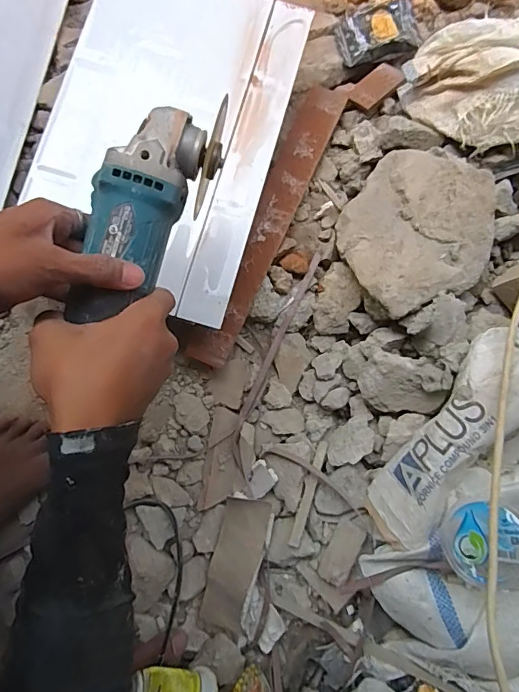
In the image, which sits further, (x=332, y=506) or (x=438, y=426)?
(x=332, y=506)

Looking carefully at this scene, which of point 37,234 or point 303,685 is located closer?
point 37,234

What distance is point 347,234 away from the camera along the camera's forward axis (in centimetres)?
56.1

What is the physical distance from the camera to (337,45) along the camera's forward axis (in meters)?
0.654

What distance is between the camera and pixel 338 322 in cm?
56.1

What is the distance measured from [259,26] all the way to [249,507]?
0.561 meters

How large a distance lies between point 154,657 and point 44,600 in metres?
0.274

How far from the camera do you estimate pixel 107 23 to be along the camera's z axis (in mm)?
529

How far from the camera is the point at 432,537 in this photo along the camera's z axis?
453 mm

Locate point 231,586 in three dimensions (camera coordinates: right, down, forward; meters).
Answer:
(-0.033, 0.287, 0.544)

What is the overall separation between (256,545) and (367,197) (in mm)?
442

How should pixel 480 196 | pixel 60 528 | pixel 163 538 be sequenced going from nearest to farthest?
pixel 60 528 → pixel 480 196 → pixel 163 538

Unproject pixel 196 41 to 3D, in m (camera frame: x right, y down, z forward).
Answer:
(-0.073, -0.356, 0.532)

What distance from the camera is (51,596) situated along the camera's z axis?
29.7 cm

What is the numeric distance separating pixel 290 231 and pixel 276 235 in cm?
2.8

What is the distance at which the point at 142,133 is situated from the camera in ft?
1.141

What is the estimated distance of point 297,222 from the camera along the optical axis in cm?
59.8

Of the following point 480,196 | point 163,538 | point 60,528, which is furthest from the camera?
point 163,538

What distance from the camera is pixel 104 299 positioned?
0.346 metres

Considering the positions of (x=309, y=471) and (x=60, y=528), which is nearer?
(x=60, y=528)

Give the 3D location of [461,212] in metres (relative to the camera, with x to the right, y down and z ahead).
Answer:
(0.219, -0.145, 0.496)

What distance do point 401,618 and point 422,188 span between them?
18.44 inches

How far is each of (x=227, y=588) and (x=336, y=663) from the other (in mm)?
146
